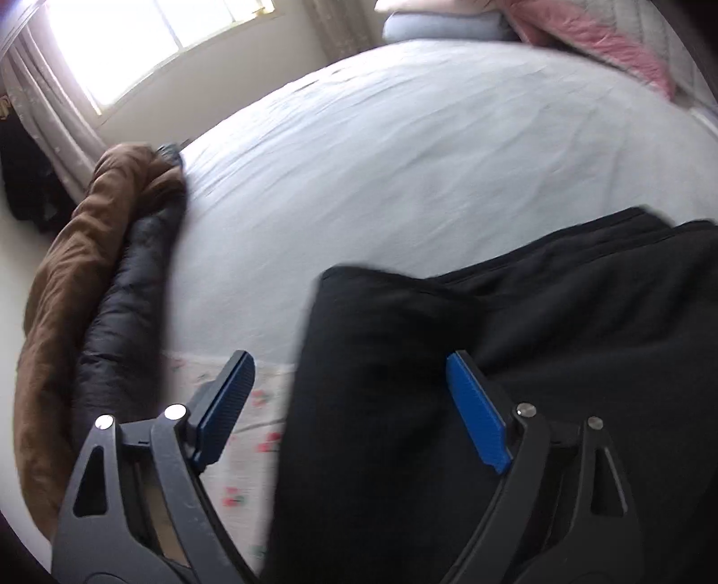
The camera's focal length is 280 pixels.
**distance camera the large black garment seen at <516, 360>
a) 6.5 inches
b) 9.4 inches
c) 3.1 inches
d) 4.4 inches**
d

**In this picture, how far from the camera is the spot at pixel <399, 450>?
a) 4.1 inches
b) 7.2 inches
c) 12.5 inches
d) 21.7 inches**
a

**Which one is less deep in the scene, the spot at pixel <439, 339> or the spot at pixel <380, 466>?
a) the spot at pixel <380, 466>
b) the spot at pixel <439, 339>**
a

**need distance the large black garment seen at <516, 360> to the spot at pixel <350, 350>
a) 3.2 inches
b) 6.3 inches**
a

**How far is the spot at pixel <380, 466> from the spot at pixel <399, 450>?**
0.4 inches

